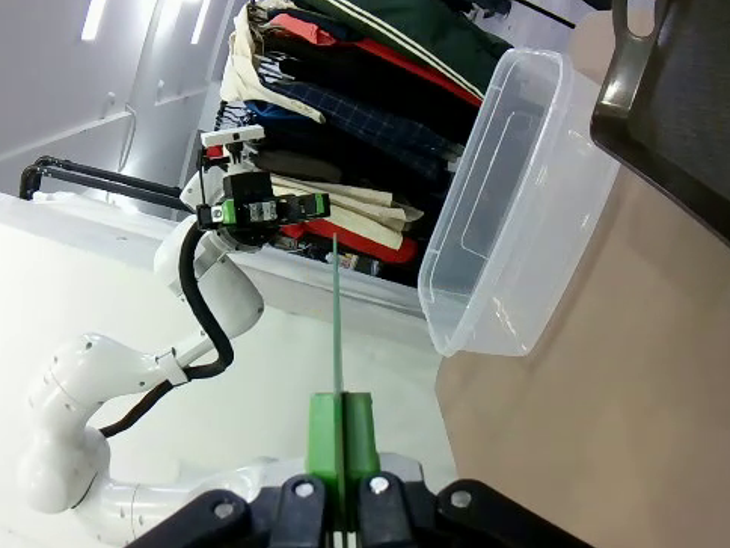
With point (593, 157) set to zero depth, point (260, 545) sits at -36.7 cm.
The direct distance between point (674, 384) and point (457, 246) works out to 37.2 cm.
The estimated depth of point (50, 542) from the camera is 233.3 cm.
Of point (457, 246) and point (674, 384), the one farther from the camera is point (457, 246).
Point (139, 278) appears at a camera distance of 173.9 cm.
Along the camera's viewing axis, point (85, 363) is 70.6 cm out.
